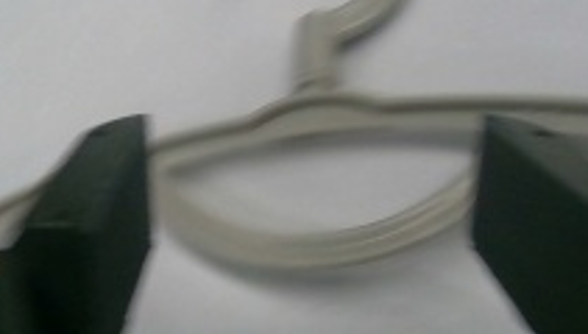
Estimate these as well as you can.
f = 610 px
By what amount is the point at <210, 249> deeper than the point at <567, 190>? Approx. 110 millimetres.
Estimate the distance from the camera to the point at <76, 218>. Approx. 71 millimetres.
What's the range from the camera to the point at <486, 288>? Approx. 166 millimetres.
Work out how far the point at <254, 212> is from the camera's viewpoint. Approx. 189 millimetres.
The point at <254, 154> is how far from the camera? Approx. 195 millimetres.
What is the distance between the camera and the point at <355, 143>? Approx. 187 millimetres.
